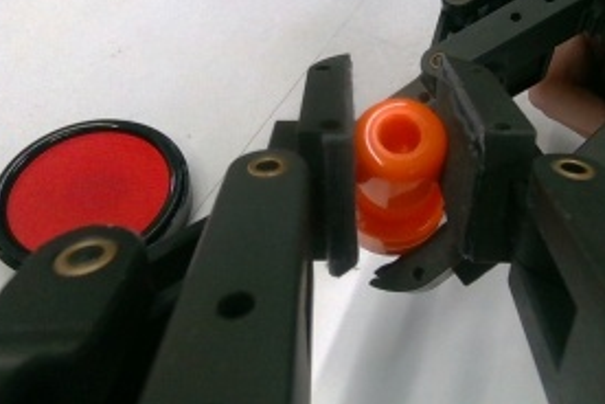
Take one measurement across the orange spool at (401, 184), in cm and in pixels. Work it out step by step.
True size ≈ 3.4 cm
Endpoints: (401, 99), (401, 251)
Size in pixels = 251 - 99 = 152 px
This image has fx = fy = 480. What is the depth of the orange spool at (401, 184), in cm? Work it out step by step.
Distance from the camera = focal length · true size / size in pixels = 480 · 3.4 / 152 = 10.7 cm
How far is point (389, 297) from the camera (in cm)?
17.8
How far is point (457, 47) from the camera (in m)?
0.130
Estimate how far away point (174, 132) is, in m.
0.211
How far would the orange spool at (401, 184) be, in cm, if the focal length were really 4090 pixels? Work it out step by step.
Distance from the camera = focal length · true size / size in pixels = 4090 · 3.4 / 152 = 91.5 cm
